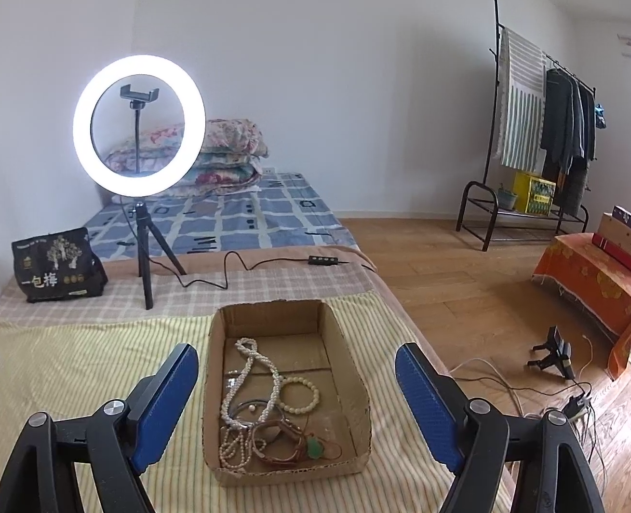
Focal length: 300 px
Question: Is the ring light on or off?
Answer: Switched on

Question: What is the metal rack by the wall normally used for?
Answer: It is used for hanging clothes.

Question: Is the spot at pixel (411, 145) nearer the camera than the shallow cardboard box at (355, 375), or is it the reverse? Answer in a sentence.
Answer: The shallow cardboard box at (355, 375) is in front.

Question: Who's closer to the camera, the striped yellow cloth at (61, 379) or the spot at pixel (503, 82)? Answer in a sentence.
Answer: The striped yellow cloth at (61, 379) sits closer.

Question: How far away from the viewer does the green pendant at (314, 448) sit in cm? Tell me briefly.
Answer: Depth: 28.2 centimeters.

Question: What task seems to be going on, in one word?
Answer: Sorting

Question: what is distance of the spot at pixel (181, 487) to the camera
In cm, please. Tell me briefly.
Answer: Roughly 22.3 centimeters.

